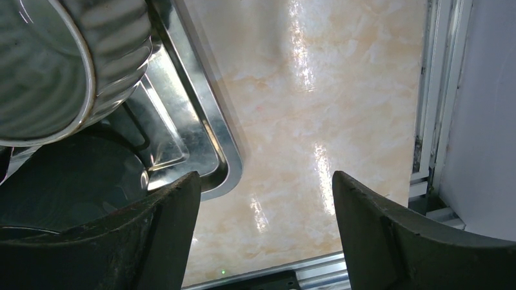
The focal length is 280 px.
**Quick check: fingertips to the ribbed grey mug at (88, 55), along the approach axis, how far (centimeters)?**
Around 1.0 centimeters.

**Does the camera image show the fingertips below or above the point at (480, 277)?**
Above.

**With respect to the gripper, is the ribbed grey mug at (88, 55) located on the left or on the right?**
Left.

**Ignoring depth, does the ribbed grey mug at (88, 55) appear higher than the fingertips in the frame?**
Yes.

